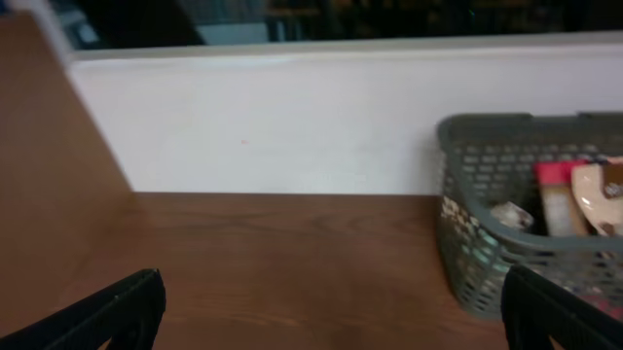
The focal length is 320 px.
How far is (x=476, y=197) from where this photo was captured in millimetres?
419

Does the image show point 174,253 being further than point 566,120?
Yes

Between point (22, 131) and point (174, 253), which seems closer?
point (22, 131)

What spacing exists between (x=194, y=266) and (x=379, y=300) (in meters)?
0.399

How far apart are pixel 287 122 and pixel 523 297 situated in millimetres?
660

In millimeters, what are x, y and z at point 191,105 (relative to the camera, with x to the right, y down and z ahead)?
(-275, -157, 709)

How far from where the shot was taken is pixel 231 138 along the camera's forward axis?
75.5cm

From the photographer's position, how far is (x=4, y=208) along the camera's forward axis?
1.802 feet

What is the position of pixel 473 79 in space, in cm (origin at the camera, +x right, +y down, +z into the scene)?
(31.2, -18.7, 61.3)

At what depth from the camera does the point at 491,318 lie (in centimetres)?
56.6

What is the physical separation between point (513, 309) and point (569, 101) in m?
0.730

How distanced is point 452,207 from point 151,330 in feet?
1.790

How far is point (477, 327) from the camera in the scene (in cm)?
55.7

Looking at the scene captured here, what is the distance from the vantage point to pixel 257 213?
80.5cm

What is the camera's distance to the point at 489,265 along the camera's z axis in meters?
0.450

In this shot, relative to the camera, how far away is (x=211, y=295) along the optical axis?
0.636m

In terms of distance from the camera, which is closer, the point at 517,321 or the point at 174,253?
the point at 517,321

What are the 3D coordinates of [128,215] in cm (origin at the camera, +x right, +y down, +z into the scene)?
(-48.9, 10.6, 82.7)

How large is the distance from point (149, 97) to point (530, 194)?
0.854 meters

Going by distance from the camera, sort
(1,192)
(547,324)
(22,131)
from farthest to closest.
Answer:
(22,131), (1,192), (547,324)

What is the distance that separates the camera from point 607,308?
0.503 metres

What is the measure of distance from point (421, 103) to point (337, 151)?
215mm

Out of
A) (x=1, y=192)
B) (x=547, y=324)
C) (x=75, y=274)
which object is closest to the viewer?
(x=547, y=324)
